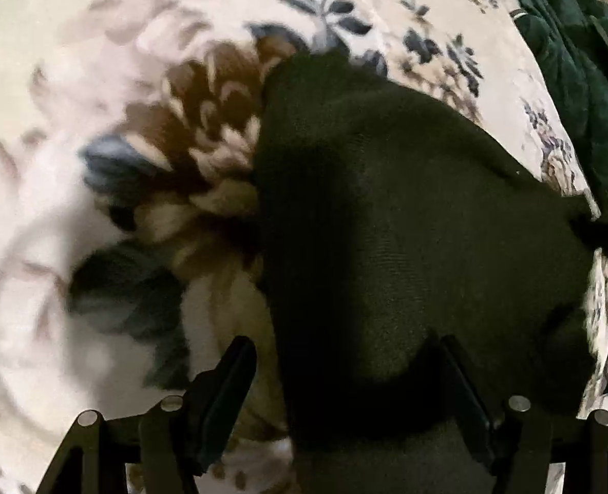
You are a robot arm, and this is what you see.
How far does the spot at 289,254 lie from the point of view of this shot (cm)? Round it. It's 13 centimeters away.
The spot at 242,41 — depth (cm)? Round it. It's roughly 14 centimeters from the lens.
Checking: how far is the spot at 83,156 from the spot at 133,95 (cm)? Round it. It's about 3 centimeters.
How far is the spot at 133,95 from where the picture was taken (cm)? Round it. Roughly 12 centimeters from the viewpoint.
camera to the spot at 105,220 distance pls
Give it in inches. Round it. 4 inches or so.
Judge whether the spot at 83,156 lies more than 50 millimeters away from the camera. yep
